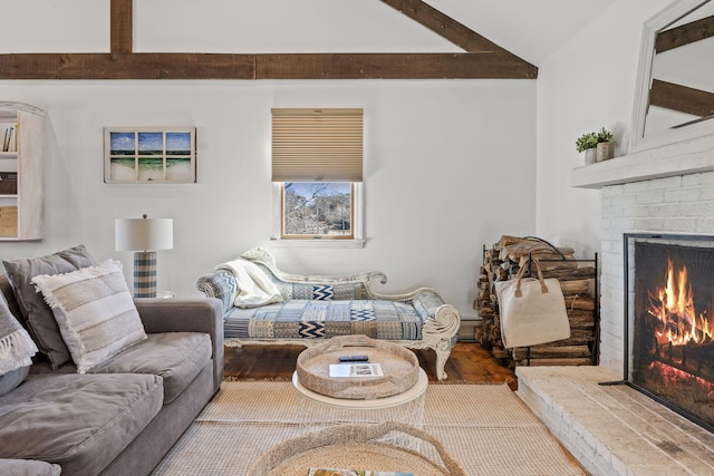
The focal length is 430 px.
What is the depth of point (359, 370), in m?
1.92
